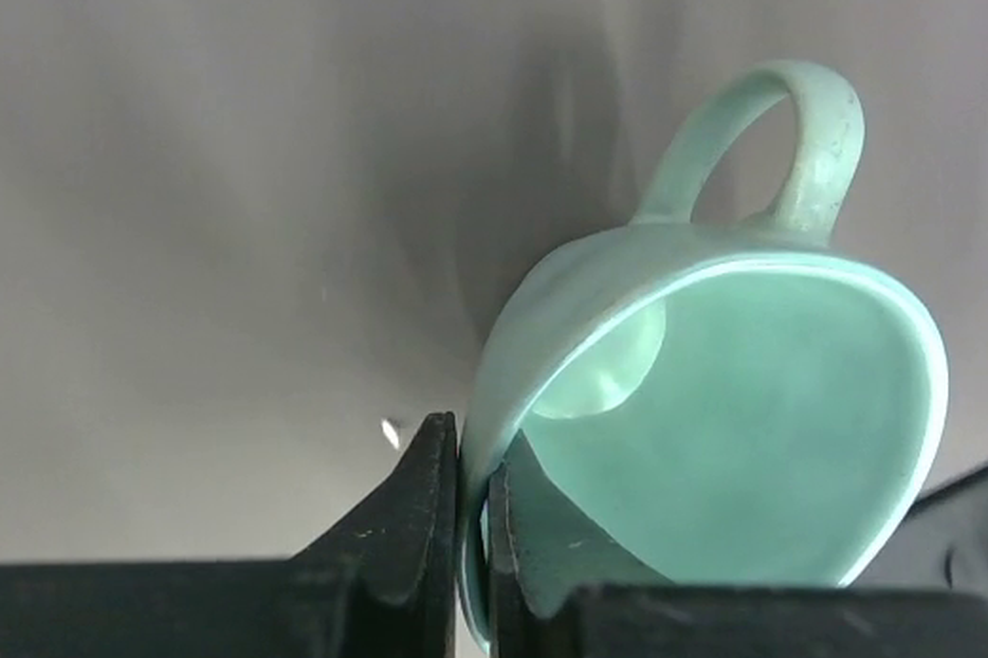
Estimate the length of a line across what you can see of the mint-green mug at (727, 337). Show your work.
Real size ≈ 7.0 cm
Opposite edges: (475, 382), (921, 303)
Size in the image = sqrt((921 - 475)^2 + (382 - 303)^2) = 453 px
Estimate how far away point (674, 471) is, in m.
0.166
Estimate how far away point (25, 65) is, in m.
0.118
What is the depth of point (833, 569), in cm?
14.3
